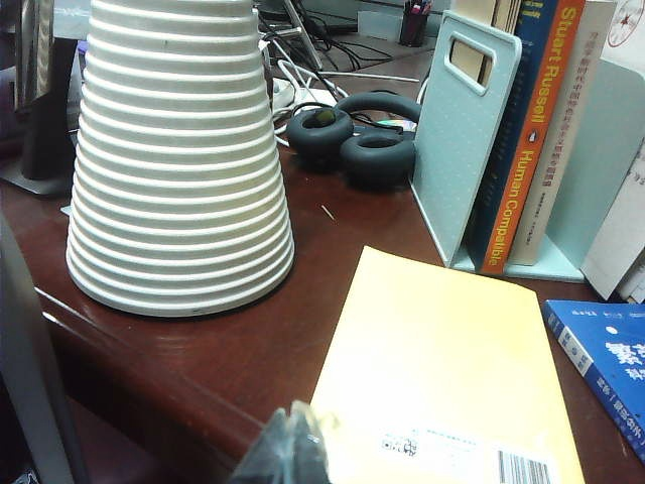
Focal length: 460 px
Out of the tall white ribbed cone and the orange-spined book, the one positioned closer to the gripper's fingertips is the tall white ribbed cone.
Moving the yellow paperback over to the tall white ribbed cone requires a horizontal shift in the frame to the left.
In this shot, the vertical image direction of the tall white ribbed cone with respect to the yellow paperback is up.
